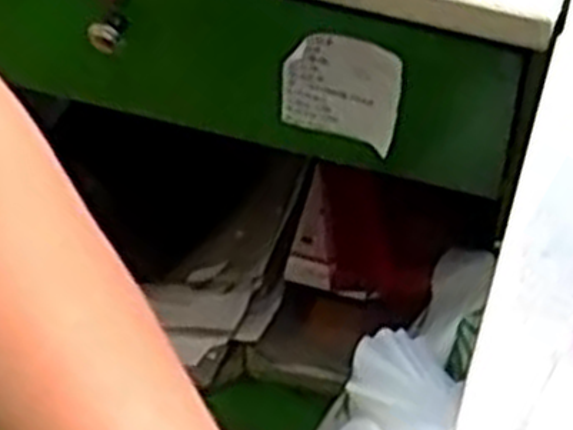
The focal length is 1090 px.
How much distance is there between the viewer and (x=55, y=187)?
35.1cm

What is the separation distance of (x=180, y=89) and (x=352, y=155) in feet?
0.431

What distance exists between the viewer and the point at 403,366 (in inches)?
31.51

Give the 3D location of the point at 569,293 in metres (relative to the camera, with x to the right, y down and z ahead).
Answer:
(0.131, 0.037, 0.499)

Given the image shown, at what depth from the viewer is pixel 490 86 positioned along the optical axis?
0.781m

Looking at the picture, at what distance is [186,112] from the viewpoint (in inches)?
31.68

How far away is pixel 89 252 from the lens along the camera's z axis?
13.86 inches

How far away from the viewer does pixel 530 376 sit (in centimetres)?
46.6

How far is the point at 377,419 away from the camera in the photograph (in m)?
0.806

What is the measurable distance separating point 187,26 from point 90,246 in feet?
1.341

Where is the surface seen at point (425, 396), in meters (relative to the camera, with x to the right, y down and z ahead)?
(0.097, 0.126, 0.769)

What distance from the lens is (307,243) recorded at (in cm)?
112.9

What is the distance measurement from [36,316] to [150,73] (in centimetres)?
47.6

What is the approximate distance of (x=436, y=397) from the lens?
761 millimetres

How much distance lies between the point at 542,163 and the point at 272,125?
286mm

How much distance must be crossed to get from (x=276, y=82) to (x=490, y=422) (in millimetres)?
357

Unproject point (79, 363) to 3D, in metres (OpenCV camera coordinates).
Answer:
(-0.059, 0.042, 0.328)
